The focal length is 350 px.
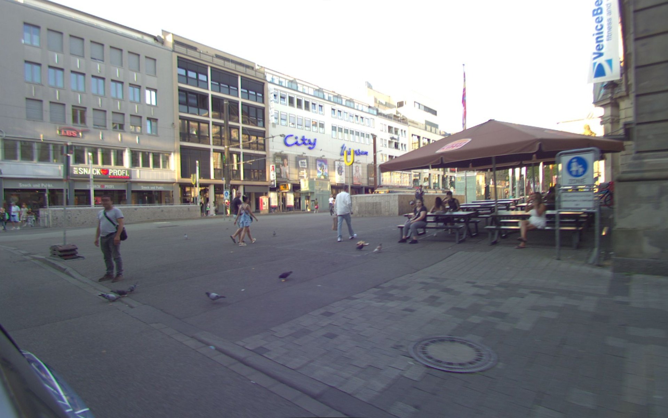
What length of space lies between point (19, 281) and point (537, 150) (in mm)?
10980

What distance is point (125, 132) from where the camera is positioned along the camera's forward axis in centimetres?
3608

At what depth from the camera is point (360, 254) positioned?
8947 millimetres

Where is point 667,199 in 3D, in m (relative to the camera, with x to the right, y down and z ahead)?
(5.25, -0.12, 5.38)

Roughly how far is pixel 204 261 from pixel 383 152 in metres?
67.7

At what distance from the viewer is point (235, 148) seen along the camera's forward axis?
151 feet

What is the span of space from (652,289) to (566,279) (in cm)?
117

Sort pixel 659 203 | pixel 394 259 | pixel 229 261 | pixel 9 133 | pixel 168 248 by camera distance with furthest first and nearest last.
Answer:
pixel 9 133
pixel 168 248
pixel 229 261
pixel 394 259
pixel 659 203

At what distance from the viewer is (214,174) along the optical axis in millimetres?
43851

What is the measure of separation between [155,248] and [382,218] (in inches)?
546

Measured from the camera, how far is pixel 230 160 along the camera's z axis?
45.6 m

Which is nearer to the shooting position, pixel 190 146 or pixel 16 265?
pixel 16 265

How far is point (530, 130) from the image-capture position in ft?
30.3

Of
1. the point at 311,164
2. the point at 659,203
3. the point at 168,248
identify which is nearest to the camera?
the point at 659,203

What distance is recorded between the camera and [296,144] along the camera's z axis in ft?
178

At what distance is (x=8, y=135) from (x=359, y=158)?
165 ft

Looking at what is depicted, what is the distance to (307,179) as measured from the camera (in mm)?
55809

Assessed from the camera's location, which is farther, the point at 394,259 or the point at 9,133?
the point at 9,133

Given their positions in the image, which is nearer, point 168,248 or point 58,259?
point 58,259

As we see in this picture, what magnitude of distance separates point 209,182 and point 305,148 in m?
18.2

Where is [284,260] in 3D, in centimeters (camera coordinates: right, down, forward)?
(-110, 125, 857)

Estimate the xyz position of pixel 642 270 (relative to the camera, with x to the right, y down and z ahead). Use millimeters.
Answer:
(5035, 971, 5571)

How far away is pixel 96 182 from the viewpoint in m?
34.4
